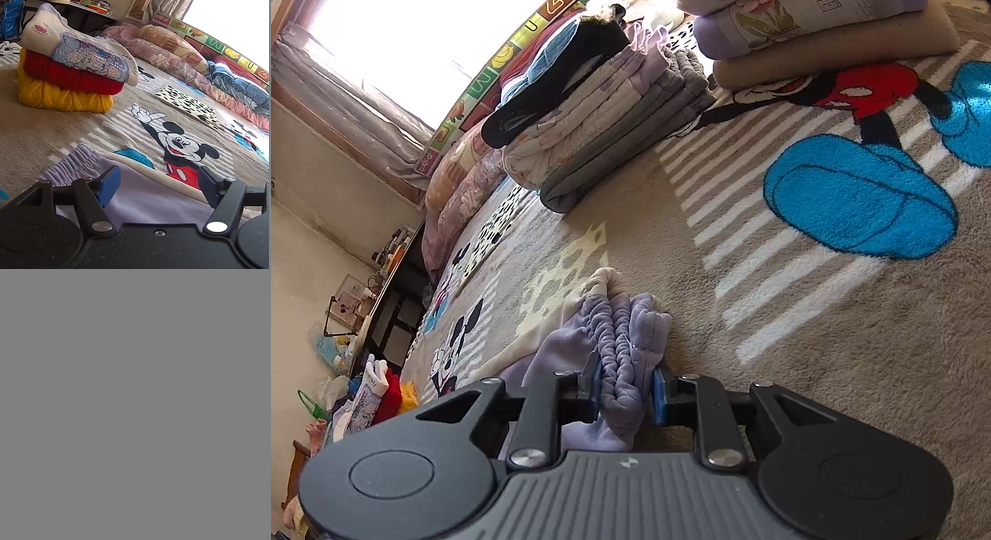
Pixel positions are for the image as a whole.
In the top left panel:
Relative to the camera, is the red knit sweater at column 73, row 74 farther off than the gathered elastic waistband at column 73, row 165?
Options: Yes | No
Yes
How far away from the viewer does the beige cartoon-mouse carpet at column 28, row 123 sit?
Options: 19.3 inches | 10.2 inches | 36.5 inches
10.2 inches
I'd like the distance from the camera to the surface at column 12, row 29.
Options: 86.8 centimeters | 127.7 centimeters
86.8 centimeters
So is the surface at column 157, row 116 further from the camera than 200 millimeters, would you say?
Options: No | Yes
Yes
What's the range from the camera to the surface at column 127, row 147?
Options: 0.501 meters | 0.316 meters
0.316 meters
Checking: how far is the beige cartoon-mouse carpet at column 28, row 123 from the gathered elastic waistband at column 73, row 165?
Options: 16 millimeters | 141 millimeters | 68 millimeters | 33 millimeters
141 millimeters
